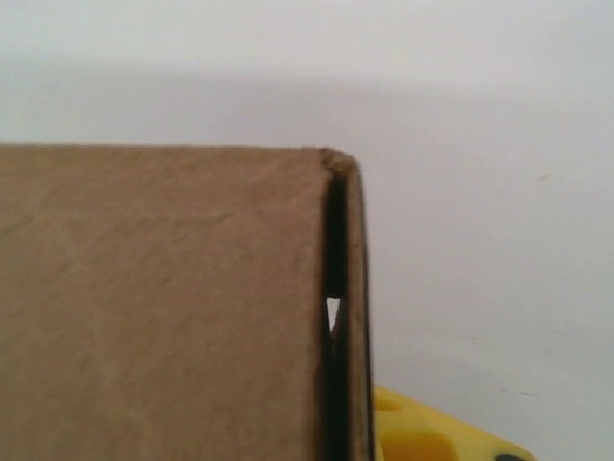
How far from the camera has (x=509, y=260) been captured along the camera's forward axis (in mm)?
236

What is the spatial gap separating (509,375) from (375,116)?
0.162 metres

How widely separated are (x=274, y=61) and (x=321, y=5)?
5.6 centimetres

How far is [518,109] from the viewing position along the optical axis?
0.270m

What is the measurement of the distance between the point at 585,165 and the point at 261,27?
221 millimetres

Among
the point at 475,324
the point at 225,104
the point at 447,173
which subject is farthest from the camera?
the point at 225,104

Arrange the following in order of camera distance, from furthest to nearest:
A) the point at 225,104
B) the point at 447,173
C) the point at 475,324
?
the point at 225,104, the point at 447,173, the point at 475,324

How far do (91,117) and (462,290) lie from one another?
0.245m

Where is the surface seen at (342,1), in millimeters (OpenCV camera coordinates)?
(25, -156, 312)

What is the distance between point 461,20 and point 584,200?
0.470ft

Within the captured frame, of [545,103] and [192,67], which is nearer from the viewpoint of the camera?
[545,103]

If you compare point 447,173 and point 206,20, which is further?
point 206,20

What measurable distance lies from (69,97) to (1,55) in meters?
0.065

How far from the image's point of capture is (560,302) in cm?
22.6

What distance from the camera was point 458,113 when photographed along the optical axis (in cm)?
27.2

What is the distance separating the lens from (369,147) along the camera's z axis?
269 mm

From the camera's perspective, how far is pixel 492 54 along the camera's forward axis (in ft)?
0.940

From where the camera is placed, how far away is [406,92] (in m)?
0.281

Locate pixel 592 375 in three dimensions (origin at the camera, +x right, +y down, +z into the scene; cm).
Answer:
(13.9, 7.1, 21.2)

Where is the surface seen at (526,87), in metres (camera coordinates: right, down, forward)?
(0.136, -0.089, 0.275)

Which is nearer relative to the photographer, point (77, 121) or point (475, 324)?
point (475, 324)

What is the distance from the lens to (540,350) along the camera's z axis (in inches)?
8.60

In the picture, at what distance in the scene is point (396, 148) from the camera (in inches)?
10.51
